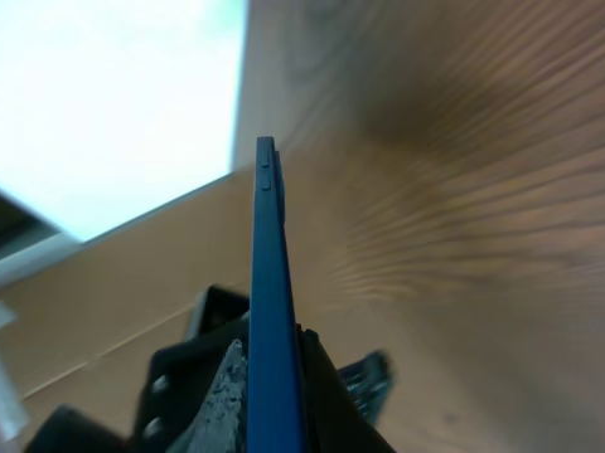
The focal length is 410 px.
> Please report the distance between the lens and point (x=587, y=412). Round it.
Roughly 11 in.
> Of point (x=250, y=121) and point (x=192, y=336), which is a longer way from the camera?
Point (x=250, y=121).
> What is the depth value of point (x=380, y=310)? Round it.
Roughly 20 in.
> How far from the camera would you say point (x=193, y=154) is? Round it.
Roughly 28 in.
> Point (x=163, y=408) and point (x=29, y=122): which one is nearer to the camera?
Point (x=163, y=408).
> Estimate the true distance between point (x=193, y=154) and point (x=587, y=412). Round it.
Roughly 24 in.
